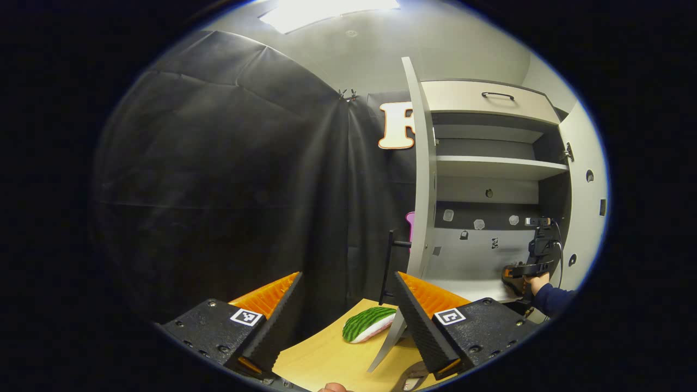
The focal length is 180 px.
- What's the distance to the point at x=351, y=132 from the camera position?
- 94.2 cm
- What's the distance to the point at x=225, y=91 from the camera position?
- 30.5 cm
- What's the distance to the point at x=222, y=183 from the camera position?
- 36.0 cm
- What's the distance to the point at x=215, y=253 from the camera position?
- 32.9 cm
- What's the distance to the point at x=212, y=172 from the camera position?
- 32.9 cm
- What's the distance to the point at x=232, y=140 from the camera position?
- 37.1 cm
